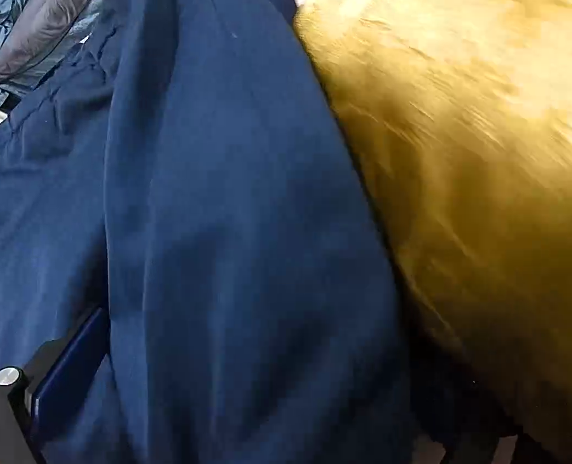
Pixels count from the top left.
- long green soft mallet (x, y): no long green soft mallet in this image
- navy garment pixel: x=188, y=211
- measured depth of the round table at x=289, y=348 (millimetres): not in view
